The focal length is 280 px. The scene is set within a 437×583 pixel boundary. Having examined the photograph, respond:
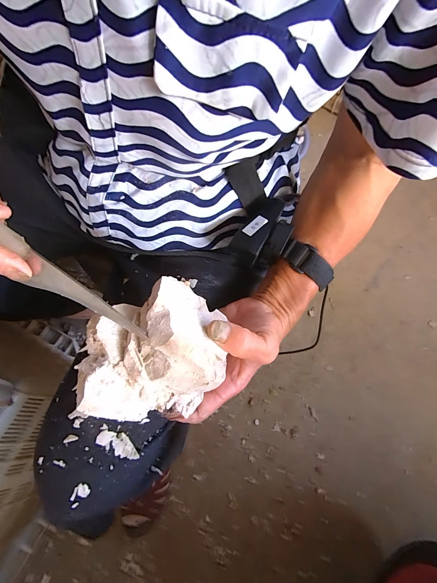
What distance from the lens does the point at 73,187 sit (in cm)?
28.5

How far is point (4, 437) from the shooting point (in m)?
0.376

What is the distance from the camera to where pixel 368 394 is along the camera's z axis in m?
0.657

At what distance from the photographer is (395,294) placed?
2.424ft

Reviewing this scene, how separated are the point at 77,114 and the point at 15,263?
0.389 feet

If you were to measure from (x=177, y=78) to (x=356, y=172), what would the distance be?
0.178 m

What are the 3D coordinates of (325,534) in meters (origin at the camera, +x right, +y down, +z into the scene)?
(0.207, 0.473, 0.552)

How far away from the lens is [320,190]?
0.273 meters

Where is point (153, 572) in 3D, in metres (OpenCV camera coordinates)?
(-0.121, 0.519, 0.525)

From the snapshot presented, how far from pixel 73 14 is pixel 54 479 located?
0.979ft

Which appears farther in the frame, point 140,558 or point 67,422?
point 140,558

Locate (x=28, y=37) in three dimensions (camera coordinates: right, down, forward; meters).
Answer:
(-0.111, -0.149, 0.164)

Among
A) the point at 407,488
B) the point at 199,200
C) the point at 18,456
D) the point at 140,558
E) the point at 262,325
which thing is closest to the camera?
the point at 262,325

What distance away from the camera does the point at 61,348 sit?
0.650m

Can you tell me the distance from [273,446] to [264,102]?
63.5 cm

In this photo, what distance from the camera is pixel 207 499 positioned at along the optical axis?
57.5 cm

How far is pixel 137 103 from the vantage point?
0.577 feet

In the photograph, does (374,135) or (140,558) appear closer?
(374,135)

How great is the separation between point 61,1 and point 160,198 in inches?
5.81

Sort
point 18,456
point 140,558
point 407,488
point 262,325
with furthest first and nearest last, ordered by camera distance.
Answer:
point 407,488
point 140,558
point 18,456
point 262,325

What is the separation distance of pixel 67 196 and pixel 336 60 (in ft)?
0.905

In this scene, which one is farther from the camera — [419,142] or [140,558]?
[140,558]

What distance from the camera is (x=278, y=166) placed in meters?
0.302
